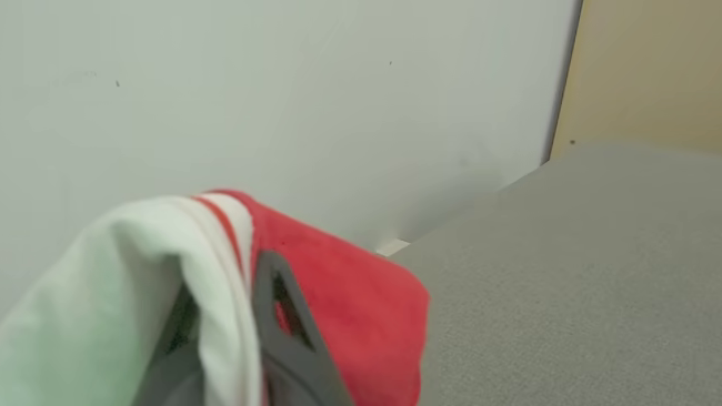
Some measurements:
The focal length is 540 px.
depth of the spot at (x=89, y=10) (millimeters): 551
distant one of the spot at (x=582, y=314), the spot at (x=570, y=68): spot at (x=570, y=68)
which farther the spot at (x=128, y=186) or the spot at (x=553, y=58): spot at (x=553, y=58)
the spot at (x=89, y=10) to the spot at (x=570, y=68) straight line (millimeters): 1379
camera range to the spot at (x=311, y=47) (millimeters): 851
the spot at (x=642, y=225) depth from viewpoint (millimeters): 865
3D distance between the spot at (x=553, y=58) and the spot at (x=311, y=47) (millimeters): 986
